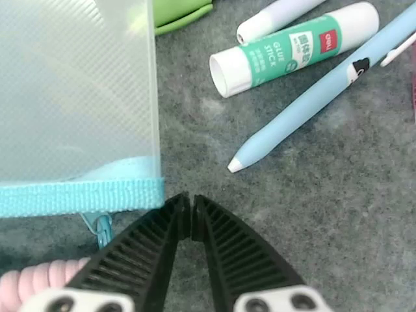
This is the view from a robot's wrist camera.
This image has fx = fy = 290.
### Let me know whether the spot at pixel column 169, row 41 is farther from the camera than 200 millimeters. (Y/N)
N.

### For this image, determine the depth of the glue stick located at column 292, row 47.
Around 145 millimeters.

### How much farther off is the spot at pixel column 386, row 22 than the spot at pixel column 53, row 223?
My estimate is 29 millimeters.

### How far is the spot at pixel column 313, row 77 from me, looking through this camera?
I'd estimate 153 millimeters.

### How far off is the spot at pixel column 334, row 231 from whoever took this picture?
It's 147 millimeters away.

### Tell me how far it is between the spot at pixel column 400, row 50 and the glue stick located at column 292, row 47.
62 millimeters or so.

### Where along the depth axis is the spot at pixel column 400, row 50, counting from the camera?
I'd estimate 157 millimeters.

